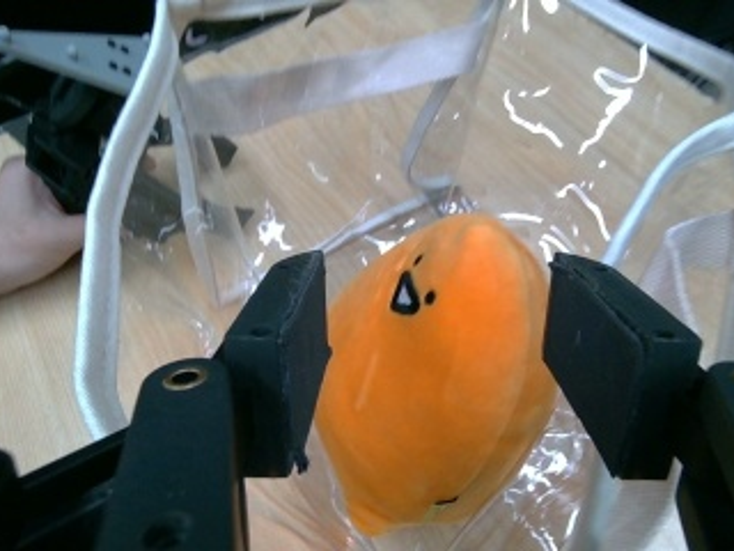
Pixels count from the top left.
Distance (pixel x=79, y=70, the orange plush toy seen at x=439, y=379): 9.4 inches
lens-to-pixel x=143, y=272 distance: 14.3 inches
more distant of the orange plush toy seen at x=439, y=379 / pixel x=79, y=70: pixel x=79, y=70
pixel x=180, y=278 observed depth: 14.1 inches
